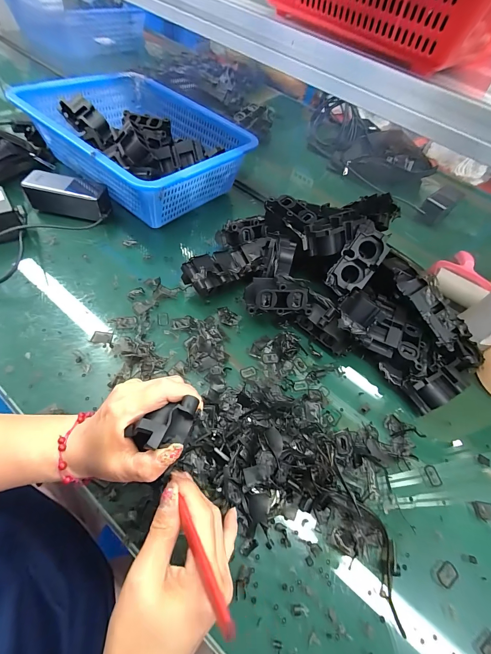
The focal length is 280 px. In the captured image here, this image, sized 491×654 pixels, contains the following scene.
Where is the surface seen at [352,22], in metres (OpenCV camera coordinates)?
(0.111, -0.316, 0.293)

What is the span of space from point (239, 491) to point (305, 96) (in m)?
1.39

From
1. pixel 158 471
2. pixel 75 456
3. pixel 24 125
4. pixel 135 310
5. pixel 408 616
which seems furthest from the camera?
pixel 24 125

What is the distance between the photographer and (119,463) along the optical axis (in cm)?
20.8

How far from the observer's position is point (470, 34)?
0.26m

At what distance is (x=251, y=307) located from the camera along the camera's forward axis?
414mm

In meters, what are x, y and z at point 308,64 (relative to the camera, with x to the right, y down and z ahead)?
(0.077, -0.320, 0.345)

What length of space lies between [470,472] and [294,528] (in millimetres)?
264

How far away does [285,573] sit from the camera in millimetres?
293

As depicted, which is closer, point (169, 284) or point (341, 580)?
point (341, 580)

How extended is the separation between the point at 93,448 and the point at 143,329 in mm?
225

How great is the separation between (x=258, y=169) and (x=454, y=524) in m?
0.94

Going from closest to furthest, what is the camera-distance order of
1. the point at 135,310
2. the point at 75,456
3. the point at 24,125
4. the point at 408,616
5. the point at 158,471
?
the point at 158,471, the point at 75,456, the point at 408,616, the point at 135,310, the point at 24,125

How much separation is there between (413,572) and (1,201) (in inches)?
30.22

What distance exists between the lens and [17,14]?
3.284 feet

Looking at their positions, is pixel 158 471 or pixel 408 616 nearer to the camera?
pixel 158 471

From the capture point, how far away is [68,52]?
3.551ft

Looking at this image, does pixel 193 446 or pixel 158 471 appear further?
pixel 193 446

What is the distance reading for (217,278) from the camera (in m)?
0.45

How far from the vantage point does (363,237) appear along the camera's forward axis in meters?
0.44

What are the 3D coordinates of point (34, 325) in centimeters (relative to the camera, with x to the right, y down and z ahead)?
(-30.1, -0.2, 40.4)

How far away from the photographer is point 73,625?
278 millimetres

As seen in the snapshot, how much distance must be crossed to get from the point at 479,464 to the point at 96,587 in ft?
1.70
